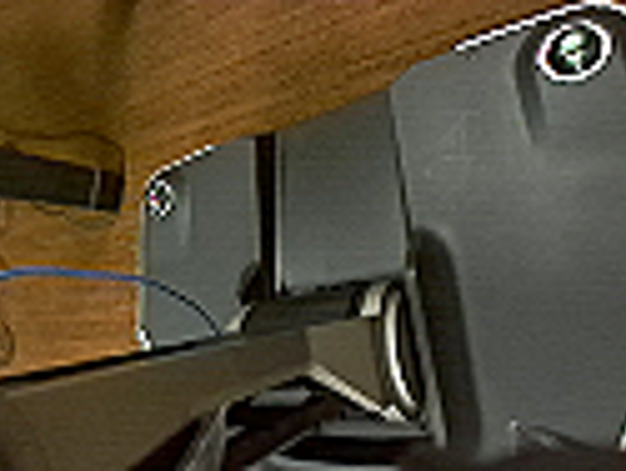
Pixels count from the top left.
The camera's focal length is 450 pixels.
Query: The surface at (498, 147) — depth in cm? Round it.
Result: Somewhere near 44 centimeters.
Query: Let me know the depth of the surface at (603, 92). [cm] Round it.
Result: Estimated at 40 centimeters.
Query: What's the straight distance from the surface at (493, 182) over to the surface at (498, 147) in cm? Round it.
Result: Estimated: 3 centimeters.
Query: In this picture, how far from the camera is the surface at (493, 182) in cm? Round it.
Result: Around 44 centimeters.
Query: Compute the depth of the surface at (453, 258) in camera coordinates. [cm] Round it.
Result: I'd say 44 centimeters.
